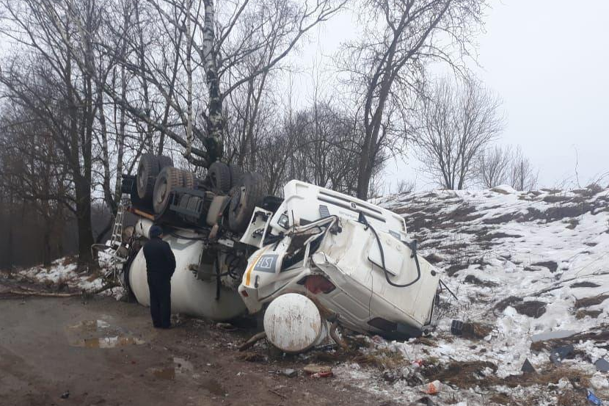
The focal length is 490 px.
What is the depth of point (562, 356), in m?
5.566
